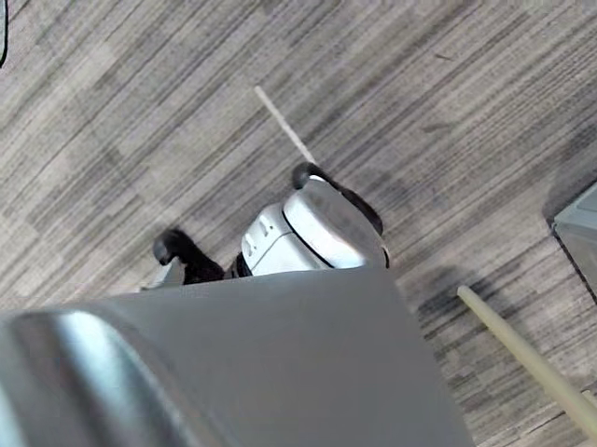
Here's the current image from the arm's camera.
Prompt: Which lies at the greater depth: the surface at (475, 73) or the surface at (100, 319)?
A. the surface at (100, 319)
B. the surface at (475, 73)
Response: B

Prompt: What's the camera depth reading for the surface at (200, 341)?
A. 0.042 m
B. 0.024 m
C. 0.074 m
Response: C

Prompt: How far is it from the surface at (549, 236) over to the surface at (475, 73)?
A. 0.155 m
B. 0.714 m
C. 0.333 m
D. 1.531 m
Response: C

